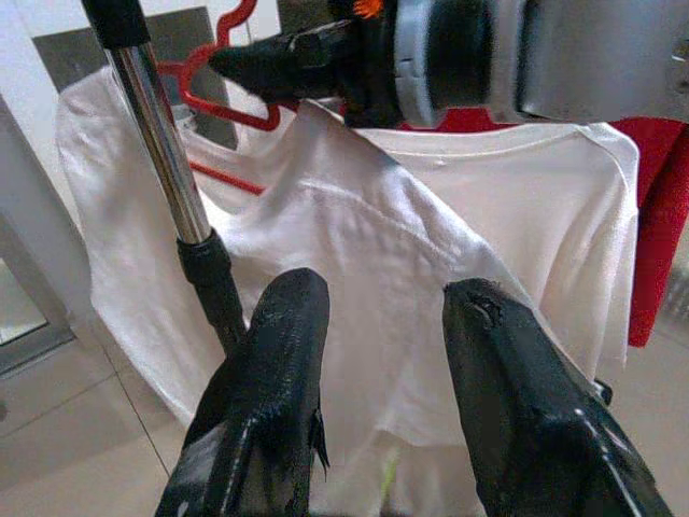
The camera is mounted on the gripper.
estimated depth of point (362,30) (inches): 7.1
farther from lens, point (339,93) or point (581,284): point (581,284)
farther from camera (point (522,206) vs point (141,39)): point (522,206)
